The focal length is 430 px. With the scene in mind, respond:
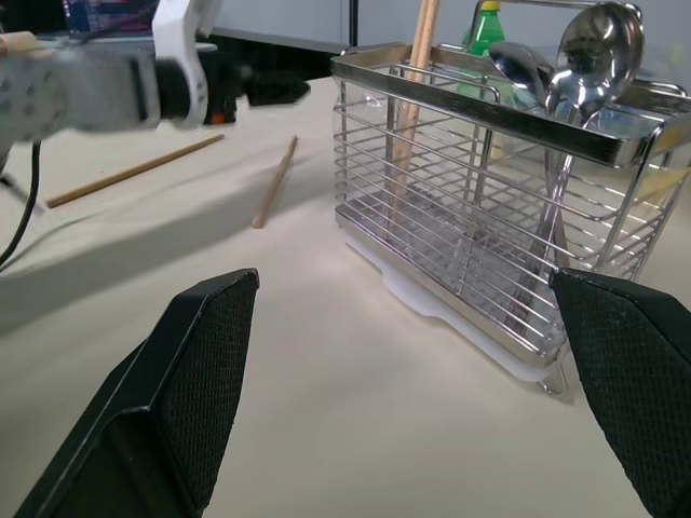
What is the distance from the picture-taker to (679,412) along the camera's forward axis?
0.203 feet

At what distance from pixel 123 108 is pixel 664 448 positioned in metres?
0.336

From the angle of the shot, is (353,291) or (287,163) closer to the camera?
(353,291)

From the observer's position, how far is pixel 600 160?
0.523ft

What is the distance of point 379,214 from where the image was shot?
306 mm

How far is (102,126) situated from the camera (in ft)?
0.962

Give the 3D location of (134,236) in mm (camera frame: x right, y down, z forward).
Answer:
(-184, -21, 374)

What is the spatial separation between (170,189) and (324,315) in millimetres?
268

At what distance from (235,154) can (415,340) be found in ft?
1.238

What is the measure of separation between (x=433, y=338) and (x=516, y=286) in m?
0.068

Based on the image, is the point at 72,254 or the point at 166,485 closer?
the point at 166,485

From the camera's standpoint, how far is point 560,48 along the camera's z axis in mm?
210

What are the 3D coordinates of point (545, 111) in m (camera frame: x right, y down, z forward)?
(0.111, -0.080, 0.226)

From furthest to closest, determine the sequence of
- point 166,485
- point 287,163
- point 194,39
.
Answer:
point 287,163, point 194,39, point 166,485

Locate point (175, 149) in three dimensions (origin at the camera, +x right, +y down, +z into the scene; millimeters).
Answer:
(-220, -147, 559)

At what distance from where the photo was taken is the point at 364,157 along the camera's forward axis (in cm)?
29.9

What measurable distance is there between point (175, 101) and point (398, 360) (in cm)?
25.1

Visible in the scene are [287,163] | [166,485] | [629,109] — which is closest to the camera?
[166,485]

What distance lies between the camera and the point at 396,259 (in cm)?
30.4

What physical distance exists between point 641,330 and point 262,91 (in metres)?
0.363

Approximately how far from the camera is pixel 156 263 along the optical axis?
33.9cm

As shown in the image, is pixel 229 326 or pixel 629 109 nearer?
pixel 229 326

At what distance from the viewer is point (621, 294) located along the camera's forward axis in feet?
0.253
